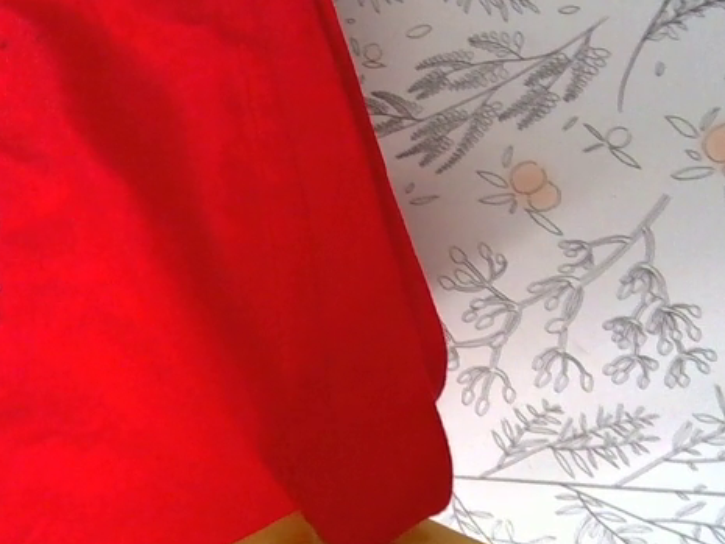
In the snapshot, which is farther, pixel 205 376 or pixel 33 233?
pixel 33 233

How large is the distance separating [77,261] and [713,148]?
206mm

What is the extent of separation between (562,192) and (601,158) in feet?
0.05

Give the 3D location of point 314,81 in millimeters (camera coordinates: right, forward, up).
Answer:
(-14, 174, 53)

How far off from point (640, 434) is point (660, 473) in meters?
0.01

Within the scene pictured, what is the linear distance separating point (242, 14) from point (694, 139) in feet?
0.47

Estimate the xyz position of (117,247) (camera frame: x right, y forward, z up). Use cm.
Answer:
(-8.1, 20.0, 0.8)

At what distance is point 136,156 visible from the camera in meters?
0.20

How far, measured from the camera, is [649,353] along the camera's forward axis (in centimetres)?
18.5

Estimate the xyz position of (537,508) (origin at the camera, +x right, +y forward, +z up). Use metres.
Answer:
(0.054, 0.187, -0.074)

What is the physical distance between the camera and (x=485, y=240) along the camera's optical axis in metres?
0.20

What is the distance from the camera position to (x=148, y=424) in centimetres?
19.5

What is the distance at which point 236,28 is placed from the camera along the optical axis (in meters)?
0.19

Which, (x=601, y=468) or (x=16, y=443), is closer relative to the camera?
(x=601, y=468)

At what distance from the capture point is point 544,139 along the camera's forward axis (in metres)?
0.20

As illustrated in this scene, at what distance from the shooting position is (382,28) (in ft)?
0.69

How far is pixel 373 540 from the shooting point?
76mm

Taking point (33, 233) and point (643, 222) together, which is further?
point (33, 233)

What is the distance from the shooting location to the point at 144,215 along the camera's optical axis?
7.69 inches

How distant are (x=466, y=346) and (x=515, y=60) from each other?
0.305 ft

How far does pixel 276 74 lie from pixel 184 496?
13.3 centimetres
